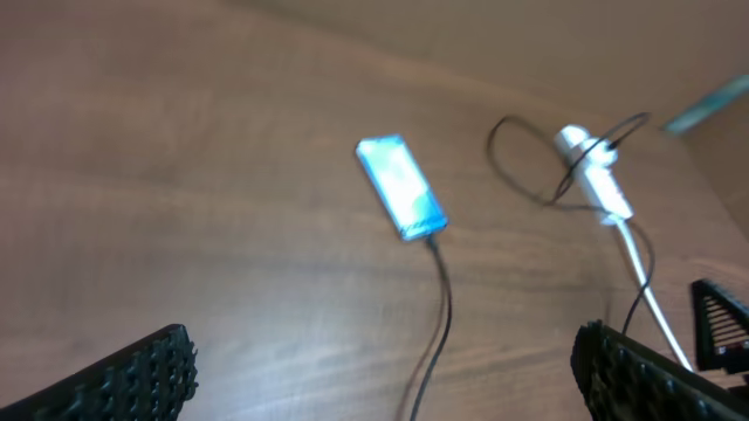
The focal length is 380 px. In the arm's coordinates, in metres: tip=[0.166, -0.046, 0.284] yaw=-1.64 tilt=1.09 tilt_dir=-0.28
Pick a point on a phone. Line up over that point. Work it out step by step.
Phone: at (396, 177)
Going straight down, the gripper lands: below the picture
Error right in the picture ≈ 0.146 m
Error up in the picture ≈ 0.308 m
Picture right, in the arm's axes = (cos(yaw), sin(yaw)) = (cos(-1.64), sin(-1.64)) = (-0.069, -0.998)
Picture up, in the arm's axes = (-sin(yaw), cos(yaw)) = (0.998, -0.069)
Move = error right * picture right + error up * picture up = 0.146 * (-0.069, -0.998) + 0.308 * (0.998, -0.069) = (0.297, -0.167) m
Goal = tip + move = (0.166, -0.046) + (0.297, -0.167) = (0.463, -0.213) m
Distance to move = sqrt(0.297^2 + (-0.167)^2) = 0.341 m
Lined up before the move (within 0.02 m)? 0.341 >= 0.02, so no
